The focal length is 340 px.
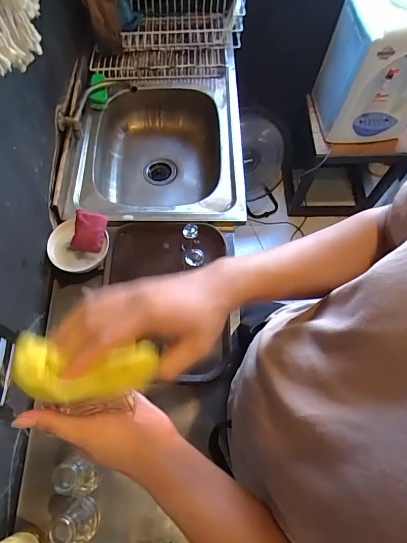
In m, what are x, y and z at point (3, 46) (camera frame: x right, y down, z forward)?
(-0.302, -0.333, 0.492)

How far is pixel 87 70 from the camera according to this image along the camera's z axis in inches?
40.40

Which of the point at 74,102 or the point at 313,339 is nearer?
the point at 313,339

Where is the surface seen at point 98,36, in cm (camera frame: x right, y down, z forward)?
(-33.9, -72.7, 106.7)

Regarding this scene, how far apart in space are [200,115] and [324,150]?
566 mm

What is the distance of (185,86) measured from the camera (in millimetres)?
1122

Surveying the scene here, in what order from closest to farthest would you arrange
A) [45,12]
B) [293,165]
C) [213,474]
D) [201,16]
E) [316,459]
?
[316,459], [213,474], [45,12], [201,16], [293,165]

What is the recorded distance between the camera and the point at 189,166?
3.672 ft

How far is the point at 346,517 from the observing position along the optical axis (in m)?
0.222

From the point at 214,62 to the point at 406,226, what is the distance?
99.7 cm

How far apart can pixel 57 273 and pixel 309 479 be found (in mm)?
705

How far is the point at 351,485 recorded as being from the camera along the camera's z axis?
227 mm

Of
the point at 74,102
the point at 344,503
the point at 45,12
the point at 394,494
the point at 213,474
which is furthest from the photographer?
the point at 74,102

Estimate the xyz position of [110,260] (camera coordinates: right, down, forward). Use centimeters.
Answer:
(-24.0, -2.4, 82.6)

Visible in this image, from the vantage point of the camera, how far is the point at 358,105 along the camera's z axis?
132.6 centimetres

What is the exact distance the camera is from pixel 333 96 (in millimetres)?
1379

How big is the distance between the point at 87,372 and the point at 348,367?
0.203 metres

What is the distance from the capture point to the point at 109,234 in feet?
2.842

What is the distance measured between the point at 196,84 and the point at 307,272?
3.153 feet

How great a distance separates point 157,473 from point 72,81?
1046mm

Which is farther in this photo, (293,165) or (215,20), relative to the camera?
(293,165)

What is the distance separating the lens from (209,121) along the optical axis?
1.131 metres
